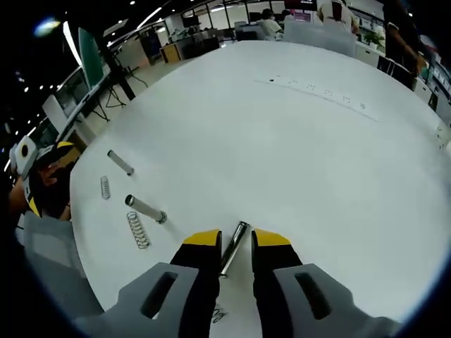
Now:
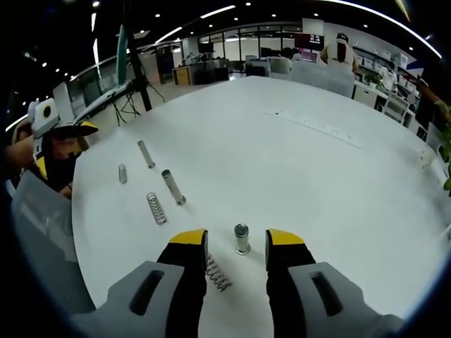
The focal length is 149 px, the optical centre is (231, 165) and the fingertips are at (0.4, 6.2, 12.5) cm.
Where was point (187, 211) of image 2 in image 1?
[169, 229]
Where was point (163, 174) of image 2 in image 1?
[128, 201]
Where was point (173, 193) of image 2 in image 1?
[149, 215]
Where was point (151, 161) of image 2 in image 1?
[128, 168]
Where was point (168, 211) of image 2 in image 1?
[150, 231]
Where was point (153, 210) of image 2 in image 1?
[135, 231]
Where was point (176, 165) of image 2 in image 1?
[155, 168]
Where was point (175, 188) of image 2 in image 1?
[149, 210]
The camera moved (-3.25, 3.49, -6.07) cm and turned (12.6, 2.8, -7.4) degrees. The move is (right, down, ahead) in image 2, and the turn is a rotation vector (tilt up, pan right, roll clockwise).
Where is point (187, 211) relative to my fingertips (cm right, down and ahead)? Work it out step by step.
In image 1: (169, 229)
Lens distortion: too large to triangulate
Depth ≈ 19.0 cm
Right of the camera ≈ -5.9 cm
Down from the camera ≈ 6.2 cm
Offset = (right, down, depth) - fingertips = (-5.9, 6.2, 19.0) - (0.4, 6.2, 12.5) = (-6.3, 0.0, 6.5) cm
Between the fingers? no
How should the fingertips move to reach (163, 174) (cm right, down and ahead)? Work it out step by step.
In image 1: (128, 201)
Lens distortion: too large to triangulate
Depth ≈ 16.4 cm
Right of the camera ≈ -8.0 cm
Down from the camera ≈ 1.1 cm
Offset = (right, down, depth) - fingertips = (-8.0, 1.1, 16.4) - (0.4, 6.2, 12.5) = (-8.4, -5.1, 3.9) cm
Between the fingers? no
